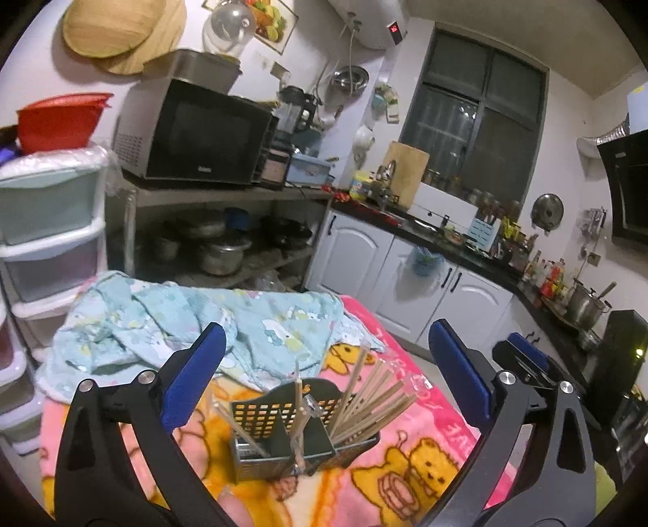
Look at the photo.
Which sits further from the lens, the spot at pixel 284,243 or the spot at pixel 425,101? Reply in plain English.
I'd go with the spot at pixel 425,101.
depth from camera for the spot at pixel 537,247
Report lengths in metres. A rough figure will do. Reply in plain English.
It's roughly 1.4m from the lens.
Checking: how far is the spot at pixel 362,300 from my camera right now? Report lengths in metres. A rough figure will do. Reply in plain English.
Maybe 1.5m.
Range to the spot at pixel 124,335? Report lengths in metres. A rough figure will do. Reply in plain English.
Somewhere near 0.3m.
Work out how far the spot at pixel 362,300 is from the spot at pixel 537,247. Report lengths in metres. A rough figure will do. Reply in plain English.
They're about 1.4m apart.
Estimate depth: the spot at pixel 530,311. Report lengths in metres. A rough figure will do. Reply in plain English.
Somewhere near 0.9m.
Please determine how far apart the spot at pixel 284,243 and the spot at pixel 425,101 are. Report lengths in metres. A rough figure will do. Reply in plain English.
I get 1.7m.
